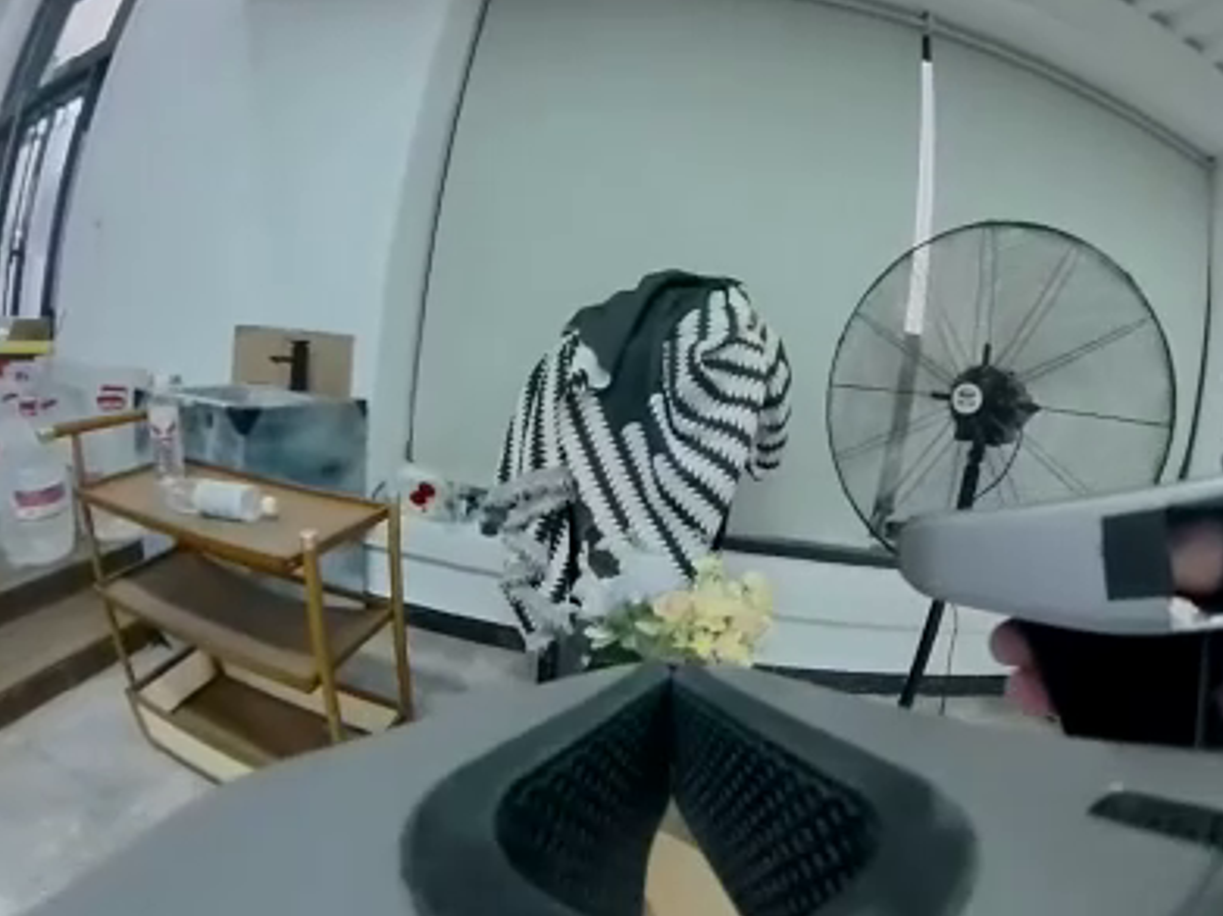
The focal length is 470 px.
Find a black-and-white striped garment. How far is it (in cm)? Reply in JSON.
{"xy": [658, 404], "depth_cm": 90.4}
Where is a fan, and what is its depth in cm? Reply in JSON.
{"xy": [1005, 370], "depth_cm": 84.6}
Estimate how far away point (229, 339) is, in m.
1.392
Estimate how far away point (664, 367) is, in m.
0.916
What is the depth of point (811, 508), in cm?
156.5
